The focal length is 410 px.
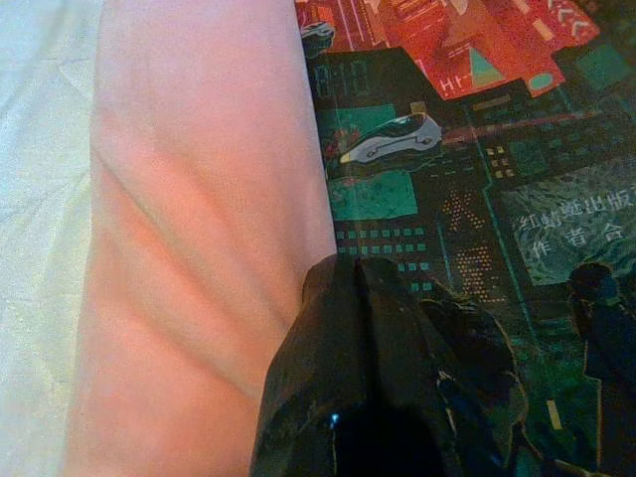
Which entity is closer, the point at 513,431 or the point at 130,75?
the point at 513,431

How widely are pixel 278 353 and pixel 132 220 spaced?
0.166 feet

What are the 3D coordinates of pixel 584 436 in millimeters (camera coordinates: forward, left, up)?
(83, -55, -41)

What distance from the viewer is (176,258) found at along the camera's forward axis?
0.297ft

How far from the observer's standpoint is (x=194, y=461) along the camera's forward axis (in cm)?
7.3

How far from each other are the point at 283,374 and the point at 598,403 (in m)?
0.069

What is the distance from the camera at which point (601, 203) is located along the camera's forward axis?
99 mm

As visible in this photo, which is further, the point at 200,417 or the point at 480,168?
the point at 480,168

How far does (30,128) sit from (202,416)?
17.0cm

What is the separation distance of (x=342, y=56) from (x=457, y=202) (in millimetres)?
70

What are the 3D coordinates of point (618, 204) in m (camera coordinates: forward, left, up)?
(0.098, -0.074, 0.009)

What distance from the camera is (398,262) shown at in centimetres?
10.4

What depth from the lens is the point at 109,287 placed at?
9.2 centimetres

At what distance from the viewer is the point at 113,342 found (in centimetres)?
8.6

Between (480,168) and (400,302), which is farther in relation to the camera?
(480,168)

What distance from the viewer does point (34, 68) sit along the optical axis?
202mm

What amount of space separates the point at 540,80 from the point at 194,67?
0.103m

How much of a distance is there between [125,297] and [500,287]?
8.8cm

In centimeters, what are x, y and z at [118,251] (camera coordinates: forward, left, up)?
(9.4, 4.7, -0.3)

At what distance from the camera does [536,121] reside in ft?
0.359

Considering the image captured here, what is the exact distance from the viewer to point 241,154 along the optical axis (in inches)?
3.94
